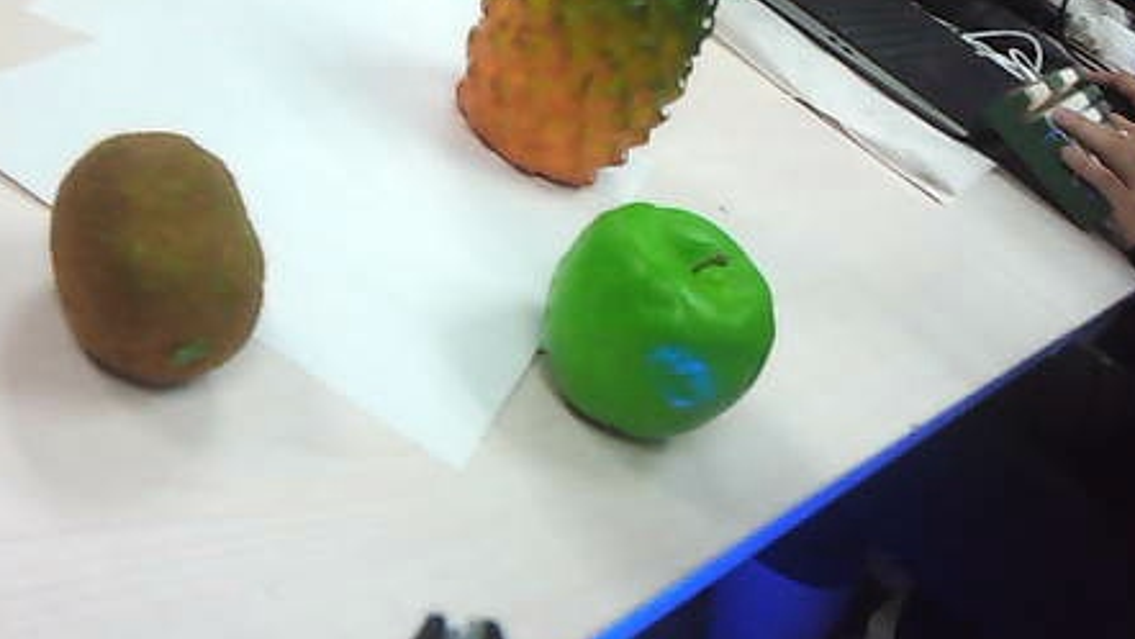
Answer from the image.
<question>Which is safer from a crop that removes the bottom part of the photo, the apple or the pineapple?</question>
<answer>the pineapple</answer>
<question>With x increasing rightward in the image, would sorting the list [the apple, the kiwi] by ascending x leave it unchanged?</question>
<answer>no</answer>
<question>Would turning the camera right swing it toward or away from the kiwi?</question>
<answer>away from</answer>
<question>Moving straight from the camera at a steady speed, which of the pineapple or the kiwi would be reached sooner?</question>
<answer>the kiwi</answer>
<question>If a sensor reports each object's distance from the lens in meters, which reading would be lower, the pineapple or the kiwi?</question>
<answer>the kiwi</answer>
